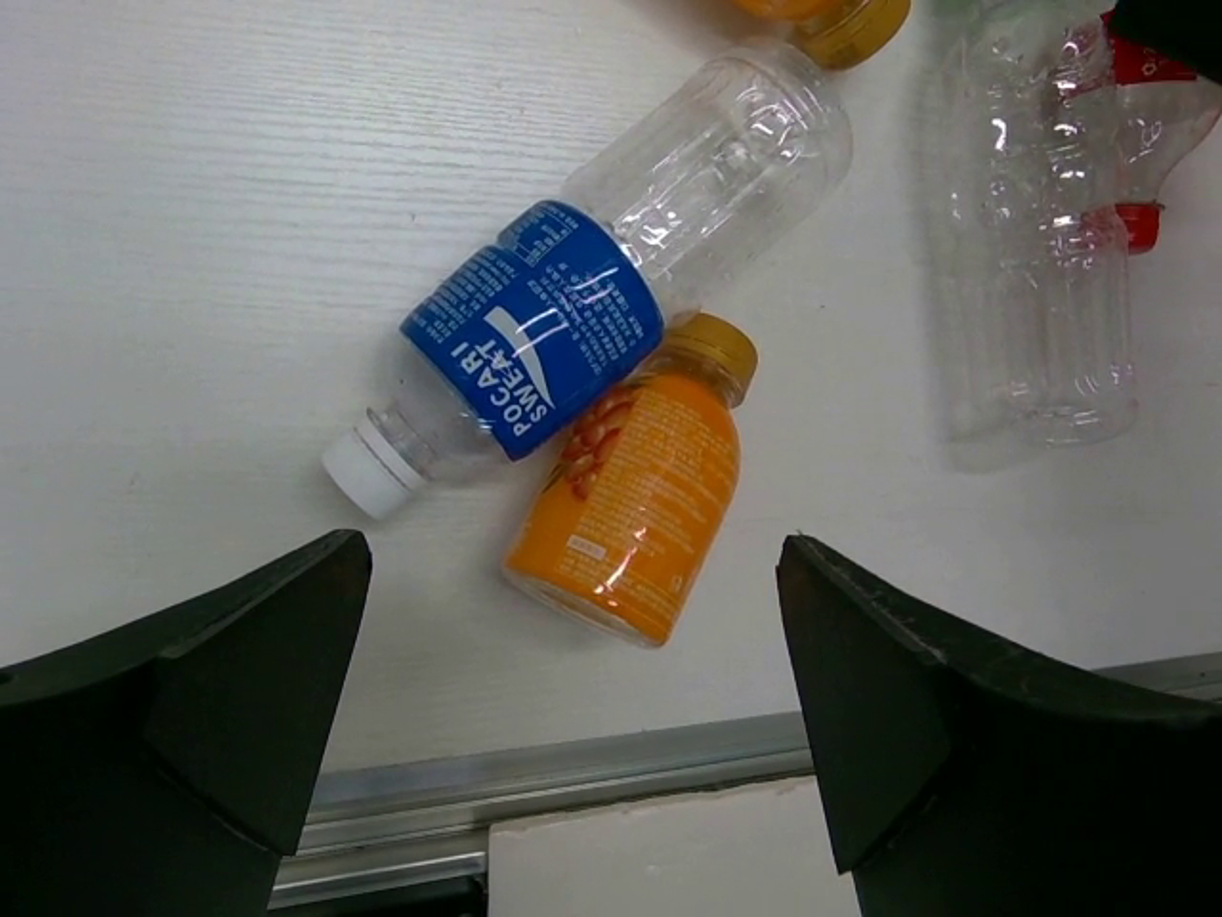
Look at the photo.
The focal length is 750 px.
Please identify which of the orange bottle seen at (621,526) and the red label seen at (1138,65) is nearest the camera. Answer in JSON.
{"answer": "orange bottle"}
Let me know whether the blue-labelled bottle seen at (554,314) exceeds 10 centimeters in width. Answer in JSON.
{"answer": false}
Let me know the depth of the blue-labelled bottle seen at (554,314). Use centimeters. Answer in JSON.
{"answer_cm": 22.6}
